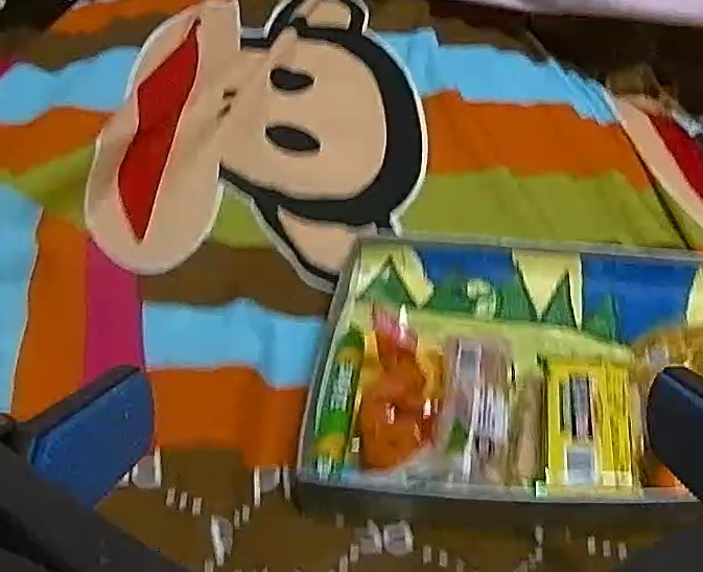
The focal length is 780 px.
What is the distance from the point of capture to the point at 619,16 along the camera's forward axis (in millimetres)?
777

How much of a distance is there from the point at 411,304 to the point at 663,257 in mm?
202

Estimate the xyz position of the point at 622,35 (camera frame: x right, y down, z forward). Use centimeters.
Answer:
(32.5, -29.7, 85.5)

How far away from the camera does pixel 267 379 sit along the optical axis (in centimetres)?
49.5

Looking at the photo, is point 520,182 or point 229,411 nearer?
point 229,411

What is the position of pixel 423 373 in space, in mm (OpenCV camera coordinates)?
(43, 53, 464)

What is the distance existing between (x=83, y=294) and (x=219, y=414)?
0.429ft

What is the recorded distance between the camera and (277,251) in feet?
1.926

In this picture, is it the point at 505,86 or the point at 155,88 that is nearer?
the point at 155,88

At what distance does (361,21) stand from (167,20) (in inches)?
7.79

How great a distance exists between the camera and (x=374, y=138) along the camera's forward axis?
678mm

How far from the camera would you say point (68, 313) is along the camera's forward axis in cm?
47.3

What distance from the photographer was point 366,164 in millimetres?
664

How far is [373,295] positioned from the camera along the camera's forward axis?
591 millimetres

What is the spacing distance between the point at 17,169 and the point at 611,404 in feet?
1.417

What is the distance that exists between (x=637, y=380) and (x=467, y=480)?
0.134m

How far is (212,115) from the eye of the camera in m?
0.643

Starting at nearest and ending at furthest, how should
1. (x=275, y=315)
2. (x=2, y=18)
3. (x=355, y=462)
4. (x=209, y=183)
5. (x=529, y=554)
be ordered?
1. (x=529, y=554)
2. (x=355, y=462)
3. (x=275, y=315)
4. (x=209, y=183)
5. (x=2, y=18)

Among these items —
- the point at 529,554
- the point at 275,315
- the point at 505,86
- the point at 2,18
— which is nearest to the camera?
the point at 529,554

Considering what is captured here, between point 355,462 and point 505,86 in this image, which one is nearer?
point 355,462

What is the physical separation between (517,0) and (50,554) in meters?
0.810

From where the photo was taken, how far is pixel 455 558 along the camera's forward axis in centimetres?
37.9

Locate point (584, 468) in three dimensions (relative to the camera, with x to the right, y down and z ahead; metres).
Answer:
(0.123, 0.101, 0.396)
